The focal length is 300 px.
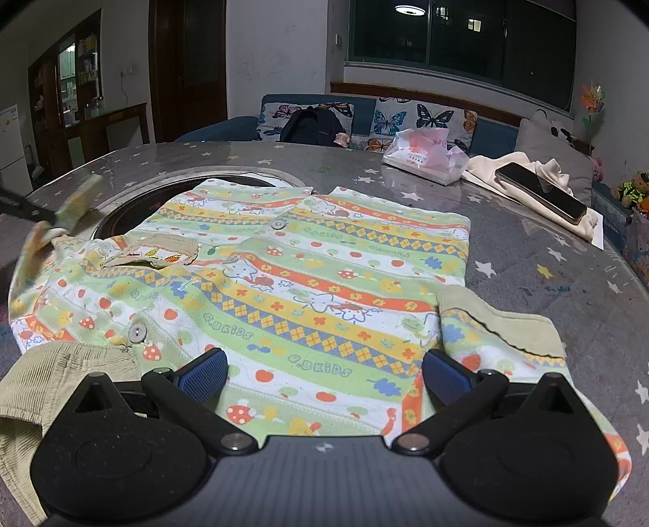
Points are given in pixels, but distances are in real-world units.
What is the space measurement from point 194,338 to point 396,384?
11.3 centimetres

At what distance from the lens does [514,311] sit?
19.1cm

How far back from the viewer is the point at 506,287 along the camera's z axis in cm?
21.6

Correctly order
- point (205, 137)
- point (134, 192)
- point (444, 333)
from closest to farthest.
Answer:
1. point (444, 333)
2. point (134, 192)
3. point (205, 137)

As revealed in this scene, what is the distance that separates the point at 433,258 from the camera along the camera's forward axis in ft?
0.744

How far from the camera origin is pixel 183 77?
199.9cm

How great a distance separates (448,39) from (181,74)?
232.1cm

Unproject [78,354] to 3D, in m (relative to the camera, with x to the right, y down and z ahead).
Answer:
(-0.143, 0.043, 0.129)

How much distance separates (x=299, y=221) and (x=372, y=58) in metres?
2.573

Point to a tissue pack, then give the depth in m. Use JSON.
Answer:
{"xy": [422, 158], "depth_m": 0.411}

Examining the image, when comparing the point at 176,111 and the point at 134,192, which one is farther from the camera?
the point at 176,111

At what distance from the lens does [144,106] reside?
2.035 meters

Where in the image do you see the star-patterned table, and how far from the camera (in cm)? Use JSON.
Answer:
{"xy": [527, 251], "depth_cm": 26.6}

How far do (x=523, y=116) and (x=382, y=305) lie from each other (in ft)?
8.513

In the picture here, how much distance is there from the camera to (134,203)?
13.70 inches

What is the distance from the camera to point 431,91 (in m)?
1.918

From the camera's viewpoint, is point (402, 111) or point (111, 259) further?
point (402, 111)

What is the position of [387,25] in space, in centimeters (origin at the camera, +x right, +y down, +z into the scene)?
(53.7, -214.7, 180.5)

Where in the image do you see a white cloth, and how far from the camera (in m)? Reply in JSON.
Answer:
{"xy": [497, 164], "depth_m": 0.449}

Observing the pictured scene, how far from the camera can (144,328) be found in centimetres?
14.7
